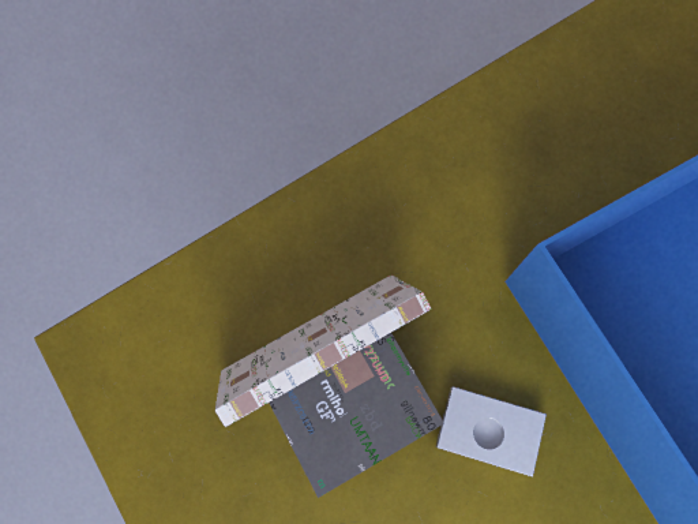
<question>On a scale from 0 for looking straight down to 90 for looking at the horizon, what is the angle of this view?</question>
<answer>15°</answer>
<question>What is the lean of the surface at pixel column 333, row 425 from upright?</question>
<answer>90°</answer>
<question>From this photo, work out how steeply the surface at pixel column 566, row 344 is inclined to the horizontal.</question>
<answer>90°</answer>
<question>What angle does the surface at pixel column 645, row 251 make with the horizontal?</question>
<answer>0°</answer>
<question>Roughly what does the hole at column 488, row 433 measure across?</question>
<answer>26 millimetres</answer>
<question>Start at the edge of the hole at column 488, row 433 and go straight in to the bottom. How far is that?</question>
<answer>10 millimetres</answer>
